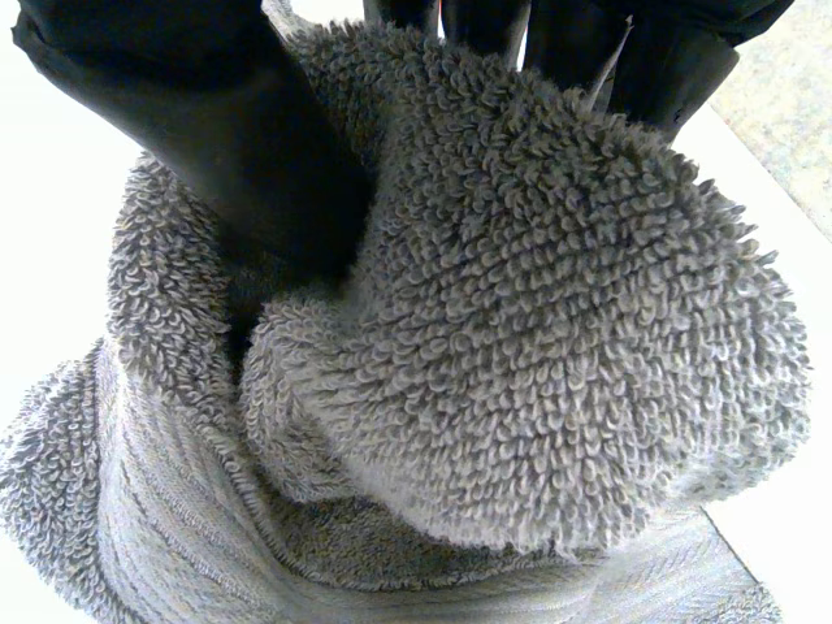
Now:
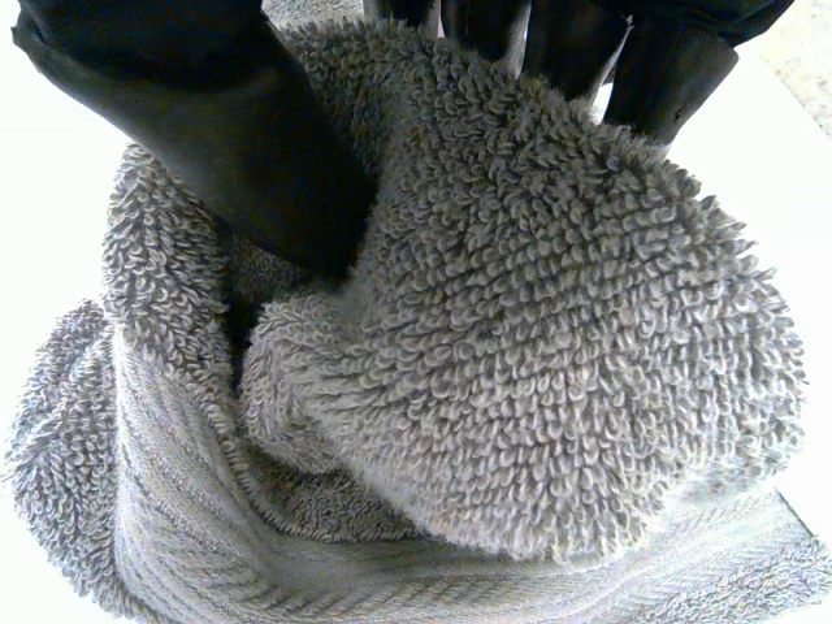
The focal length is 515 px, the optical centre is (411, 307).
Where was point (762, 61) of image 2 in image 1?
[714, 111]
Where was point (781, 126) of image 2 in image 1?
[733, 172]
